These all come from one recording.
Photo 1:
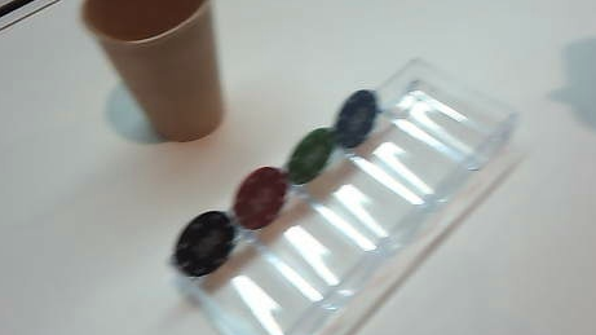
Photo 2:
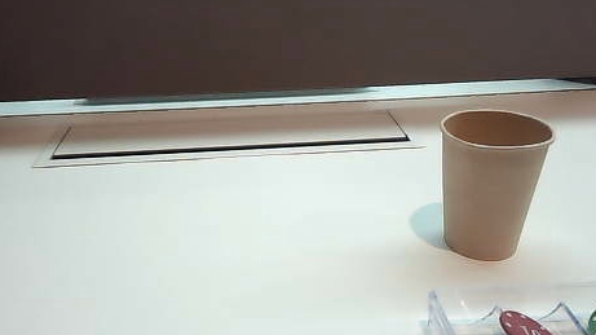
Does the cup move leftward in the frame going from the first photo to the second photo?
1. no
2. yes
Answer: 1
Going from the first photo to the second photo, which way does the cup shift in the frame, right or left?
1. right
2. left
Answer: 1
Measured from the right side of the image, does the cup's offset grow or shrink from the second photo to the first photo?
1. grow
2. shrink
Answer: 1
